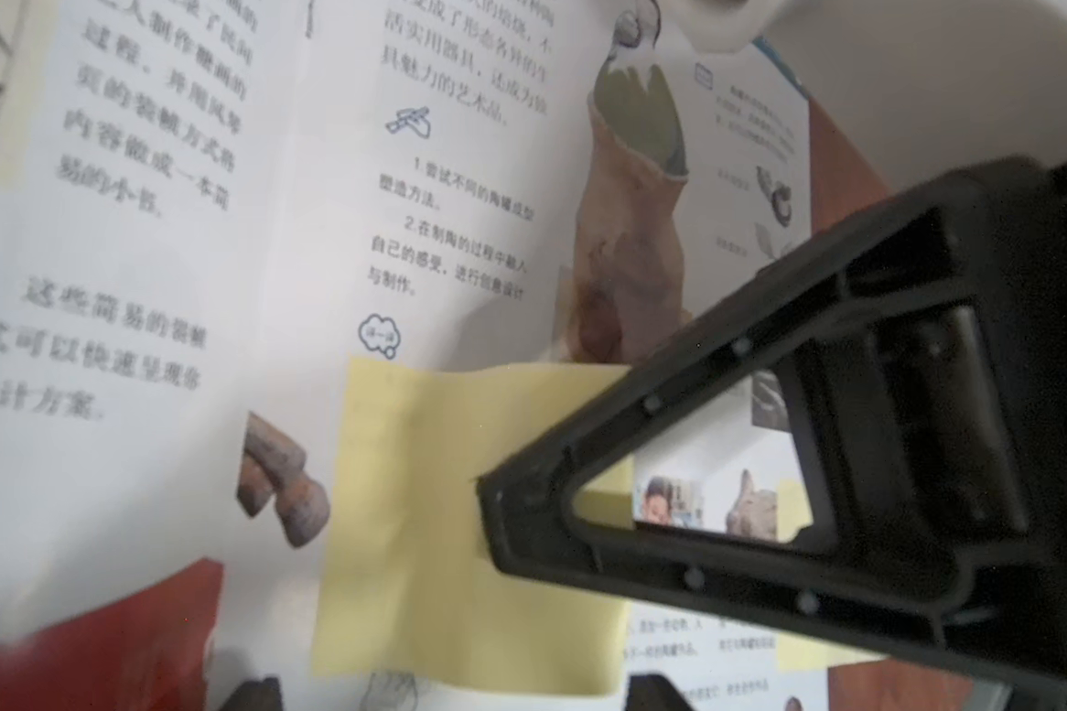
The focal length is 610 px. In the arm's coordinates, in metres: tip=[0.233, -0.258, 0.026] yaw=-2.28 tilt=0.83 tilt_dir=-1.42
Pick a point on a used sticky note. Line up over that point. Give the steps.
Used sticky note: at (422, 544)
Spot straight below the gripper: (418, 658)
Error right in the image ≈ 0.001 m
Error up in the image ≈ 0.018 m
Image right, in the arm's axes = (cos(yaw), sin(yaw)) = (cos(-2.28), sin(-2.28)) = (-0.651, -0.759)
Image up, in the arm's axes = (-sin(yaw), cos(yaw)) = (0.759, -0.651)
Move = error right × image right + error up × image up = 0.001 × (-0.651, -0.759) + 0.018 × (0.759, -0.651) = (0.013, -0.012) m
New position = tip + move = (0.233, -0.258) + (0.013, -0.012) = (0.246, -0.270) m
Length of the move = √(0.013² + (-0.012)²) = 0.018 m
Already lined up (within 0.02 m)? 0.018 < 0.02, so yes
